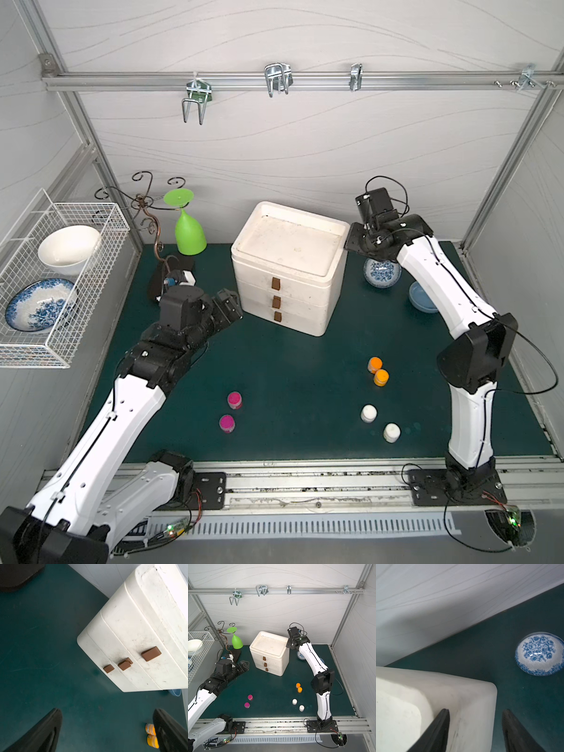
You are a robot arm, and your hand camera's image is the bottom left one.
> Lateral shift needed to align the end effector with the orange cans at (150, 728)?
16.0 centimeters right.
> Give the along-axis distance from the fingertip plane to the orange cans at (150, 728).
17.6 centimeters.
